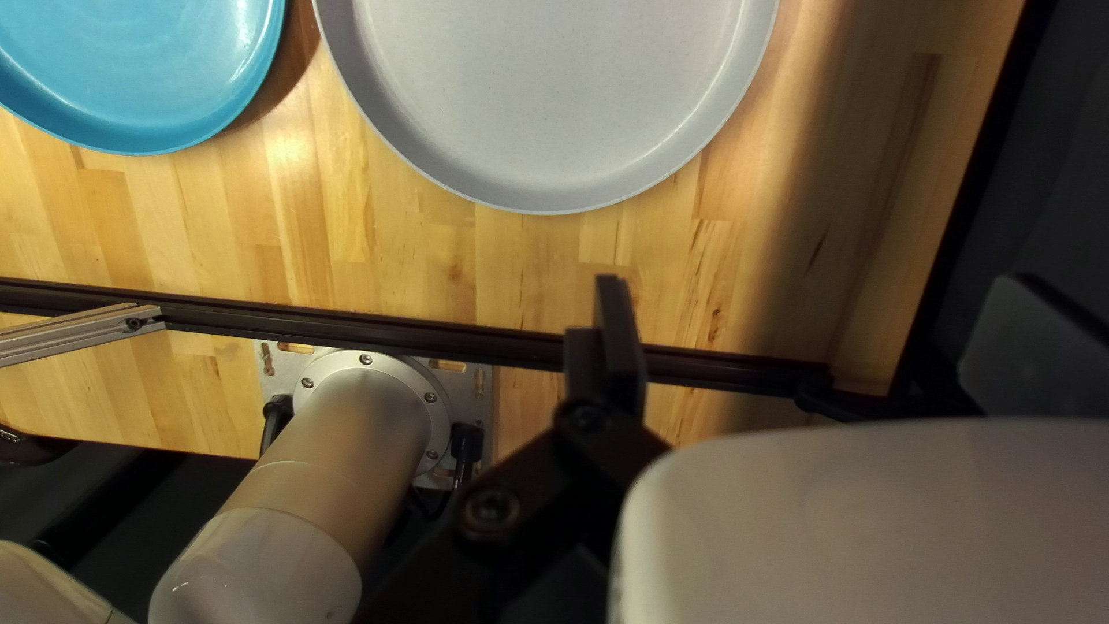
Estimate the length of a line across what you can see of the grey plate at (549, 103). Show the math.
Real size ≈ 21.5 cm
Opposite edges: (360, 107), (735, 107)
Apparent size = 735 - 360 = 375 px
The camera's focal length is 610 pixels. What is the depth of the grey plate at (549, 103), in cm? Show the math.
Depth = focal length * real size / apparent size = 610 * 21.5 / 375 = 35.0 cm
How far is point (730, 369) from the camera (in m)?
0.431
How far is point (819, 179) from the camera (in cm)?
37.4
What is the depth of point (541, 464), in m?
0.102
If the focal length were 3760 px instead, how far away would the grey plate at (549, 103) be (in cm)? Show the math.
Depth = focal length * real size / apparent size = 3760 * 21.5 / 375 = 215.6 cm
